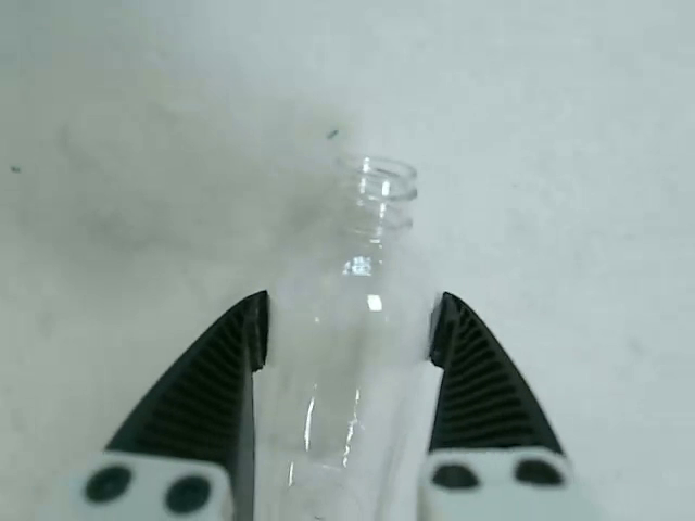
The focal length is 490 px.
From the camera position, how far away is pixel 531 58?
0.13 metres

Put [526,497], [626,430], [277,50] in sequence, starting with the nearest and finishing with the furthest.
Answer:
[526,497]
[277,50]
[626,430]

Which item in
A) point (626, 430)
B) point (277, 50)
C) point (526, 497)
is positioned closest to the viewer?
point (526, 497)

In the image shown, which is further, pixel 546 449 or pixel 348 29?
pixel 348 29

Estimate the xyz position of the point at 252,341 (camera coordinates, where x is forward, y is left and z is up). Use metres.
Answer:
(0.117, 0.025, -0.019)

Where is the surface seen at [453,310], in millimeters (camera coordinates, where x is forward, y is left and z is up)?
(127, -25, -13)

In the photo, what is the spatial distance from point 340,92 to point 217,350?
7.3 centimetres

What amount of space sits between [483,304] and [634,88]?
0.07 meters

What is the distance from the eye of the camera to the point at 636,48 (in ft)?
0.44

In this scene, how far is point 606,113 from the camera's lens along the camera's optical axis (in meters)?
0.14

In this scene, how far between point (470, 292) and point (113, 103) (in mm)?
114

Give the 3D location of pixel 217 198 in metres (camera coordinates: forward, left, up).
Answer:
(0.136, 0.039, 0.017)

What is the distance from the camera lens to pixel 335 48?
0.13 metres

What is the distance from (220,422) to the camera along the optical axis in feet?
0.30

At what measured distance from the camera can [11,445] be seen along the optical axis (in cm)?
15.5

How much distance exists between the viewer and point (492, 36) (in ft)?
0.42

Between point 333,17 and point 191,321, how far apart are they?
0.308 ft

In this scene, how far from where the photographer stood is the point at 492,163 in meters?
0.14

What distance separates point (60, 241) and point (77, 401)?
0.05 metres

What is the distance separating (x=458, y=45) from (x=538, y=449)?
100 millimetres

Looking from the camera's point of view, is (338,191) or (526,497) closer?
(526,497)

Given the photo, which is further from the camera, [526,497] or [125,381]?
[125,381]

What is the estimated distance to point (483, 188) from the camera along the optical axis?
14.3cm
